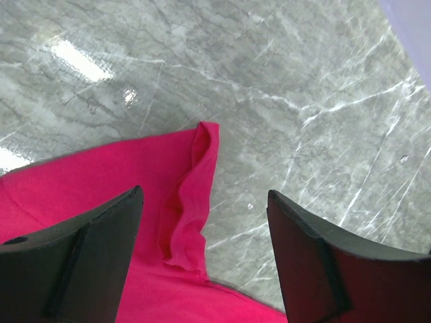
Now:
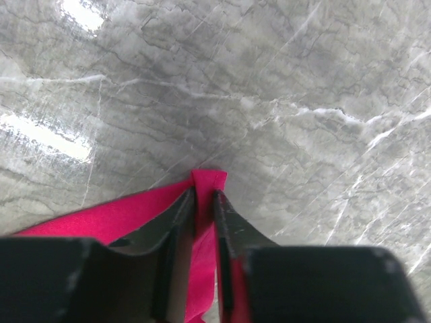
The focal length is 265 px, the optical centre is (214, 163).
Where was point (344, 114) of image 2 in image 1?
[288, 101]
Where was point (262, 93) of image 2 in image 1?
[243, 82]
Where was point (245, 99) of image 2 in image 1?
[234, 84]
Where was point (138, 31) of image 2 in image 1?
[184, 41]
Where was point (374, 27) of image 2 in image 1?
[301, 56]
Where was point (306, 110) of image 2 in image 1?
[267, 96]
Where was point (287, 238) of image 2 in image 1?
[256, 181]
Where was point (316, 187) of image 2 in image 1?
[274, 146]
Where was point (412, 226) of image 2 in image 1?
[336, 187]
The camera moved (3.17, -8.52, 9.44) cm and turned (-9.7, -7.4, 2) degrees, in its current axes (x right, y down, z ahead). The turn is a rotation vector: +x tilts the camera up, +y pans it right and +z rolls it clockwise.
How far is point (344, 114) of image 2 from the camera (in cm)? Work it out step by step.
Match in image 1: (288, 101)
Lens distortion: small
Corrected for the turn = (288, 101) rotated by (9.7, 7.4, -2) degrees = (329, 43)
Shift in y = 43 - 114 = -71 px
Pixels from centre = 43 - 163 = -120 px
Depth = (focal length · move down - pixels from centre · move ahead) / shift = (265 · (-8.52) - (-120) · 9.44) / (-71) = (-2257.8 - (-1132.8)) / (-71) = -1125 / (-71) = 15.8 cm
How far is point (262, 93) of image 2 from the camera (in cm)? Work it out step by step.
Match in image 1: (243, 82)
Lens distortion: small
Corrected for the turn = (243, 82) rotated by (9.7, 7.4, -2) degrees = (278, 25)
Shift in y = 25 - 93 = -68 px
Pixels from centre = 25 - 163 = -138 px
Depth = (focal length · move down - pixels from centre · move ahead) / shift = (265 · (-8.52) - (-138) · 9.44) / (-68) = (-2257.8 - (-1302.72)) / (-68) = -955.08 / (-68) = 14.0 cm
